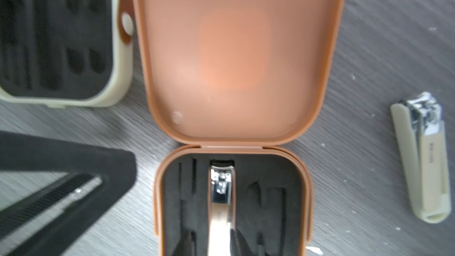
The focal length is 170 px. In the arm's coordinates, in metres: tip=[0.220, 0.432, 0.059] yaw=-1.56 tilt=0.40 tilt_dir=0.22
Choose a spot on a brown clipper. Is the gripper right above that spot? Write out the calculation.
Brown clipper: pixel (220, 211)
Spot straight below the gripper: (221, 219)
Offset right in the image ≈ 0.000 m
Offset up in the image ≈ 0.005 m
Image right, in the arm's axes = (cos(yaw), sin(yaw)) = (cos(-1.56), sin(-1.56)) = (0.011, -1.000)
Image up, in the arm's axes = (-sin(yaw), cos(yaw)) = (1.000, 0.011)
Move = offset right · image right + offset up · image up = 0.000 · (0.011, -1.000) + 0.005 · (1.000, 0.011) = (0.005, 0.000) m
Target = tip + move = (0.220, 0.432) + (0.005, 0.000) = (0.225, 0.432) m
Distance to move = √(0.005² + 0.000²) = 0.005 m
Lined up (within 0.02 m)? 0.005 < 0.02, so yes
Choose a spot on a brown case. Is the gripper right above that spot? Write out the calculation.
Brown case: pixel (305, 197)
Spot straight below the gripper: (221, 219)
Offset right in the image ≈ 0.054 m
Offset up in the image ≈ 0.014 m
Image right, in the arm's axes = (cos(yaw), sin(yaw)) = (cos(-1.56), sin(-1.56)) = (0.011, -1.000)
Image up, in the arm's axes = (-sin(yaw), cos(yaw)) = (1.000, 0.011)
Move = offset right · image right + offset up · image up = 0.054 · (0.011, -1.000) + 0.014 · (1.000, 0.011) = (0.015, -0.054) m
Target = tip + move = (0.220, 0.432) + (0.015, -0.054) = (0.235, 0.378) m
Distance to move = √(0.015² + (-0.054)²) = 0.056 m
Lined up (within 0.02 m)? 0.056 ≥ 0.02, so no
